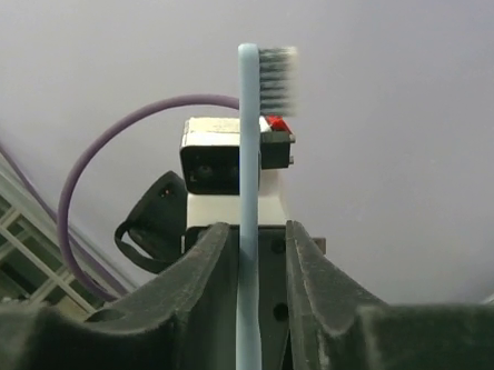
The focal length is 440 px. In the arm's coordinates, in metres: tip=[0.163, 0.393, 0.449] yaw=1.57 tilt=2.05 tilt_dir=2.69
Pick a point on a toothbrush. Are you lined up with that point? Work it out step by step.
Toothbrush: pixel (265, 68)
Spot straight below the gripper: (259, 233)
Offset right in the image ≈ 0.037 m
Offset up in the image ≈ 0.007 m
Image right, in the arm's axes = (cos(yaw), sin(yaw)) = (cos(1.57), sin(1.57)) = (0.001, 1.000)
Image up, in the arm's axes = (-sin(yaw), cos(yaw)) = (-1.000, 0.001)
Move = offset right × image right + offset up × image up = 0.037 × (0.001, 1.000) + 0.007 × (-1.000, 0.001) = (-0.007, 0.037) m
New position = tip + move = (0.163, 0.393) + (-0.007, 0.037) = (0.156, 0.430) m
Distance to move = √((-0.007)² + 0.037²) = 0.038 m
Lined up (within 0.02 m)? 0.038 ≥ 0.02, so no
